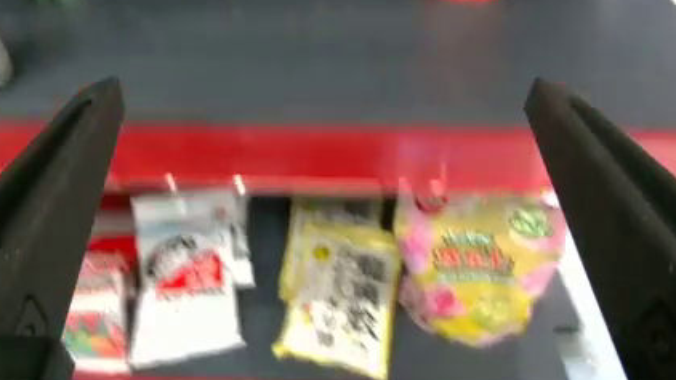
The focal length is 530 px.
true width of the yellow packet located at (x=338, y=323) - 0.125 metres
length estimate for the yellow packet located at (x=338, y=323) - 0.190 metres
